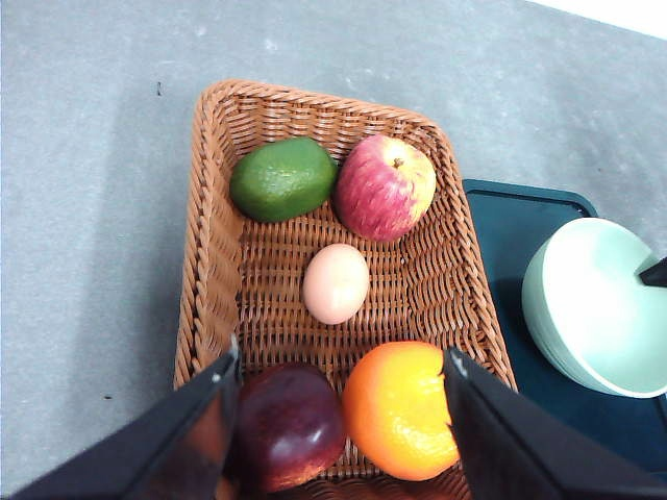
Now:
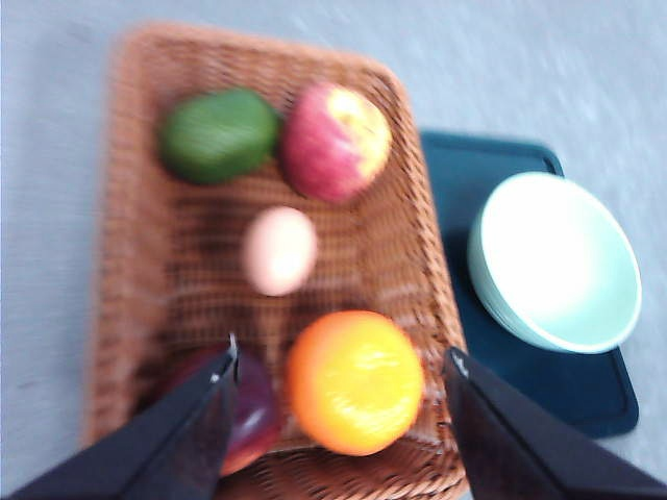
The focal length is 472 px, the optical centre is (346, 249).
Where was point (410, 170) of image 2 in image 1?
[456, 212]
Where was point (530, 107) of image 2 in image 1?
[565, 159]
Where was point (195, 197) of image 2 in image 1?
[258, 234]
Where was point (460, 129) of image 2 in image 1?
[498, 178]
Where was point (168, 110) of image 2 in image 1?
[237, 157]
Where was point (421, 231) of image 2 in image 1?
[469, 269]
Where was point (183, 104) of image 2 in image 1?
[255, 150]
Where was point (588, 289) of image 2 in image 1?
[632, 331]
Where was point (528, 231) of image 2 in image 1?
[570, 274]
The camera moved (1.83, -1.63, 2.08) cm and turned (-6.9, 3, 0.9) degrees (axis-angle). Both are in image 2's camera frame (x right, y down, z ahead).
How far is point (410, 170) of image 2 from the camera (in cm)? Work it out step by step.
Same point in image 1: (456, 212)
Lens distortion: small
Corrected for the turn = (456, 212) rotated by (6.9, -3, -0.9) degrees = (431, 153)
Disparity in x = 431 − 410 = 21 px
Pixels from centre = 431 − 346 = 85 px
Depth = (focal length × move right − pixels from centre × move ahead) / disparity = (472 × 1.83 − 85 × 2.08) / 21 = (863.76 − 176.8) / 21 = 686.96 / 21 = 32.7 cm
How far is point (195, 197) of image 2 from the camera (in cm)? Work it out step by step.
Same point in image 1: (258, 234)
Lens distortion: small
Corrected for the turn = (258, 234) rotated by (6.9, -3, -0.9) degrees = (230, 178)
Disparity in x = 230 − 195 = 35 px
Pixels from centre = 230 − 346 = -116 px
Depth = (focal length × move right − pixels from centre × move ahead) / disparity = (472 × 1.83 − (-116) × 2.08) / 35 = (863.76 − (-241.28)) / 35 = 1105.04 / 35 = 31.6 cm
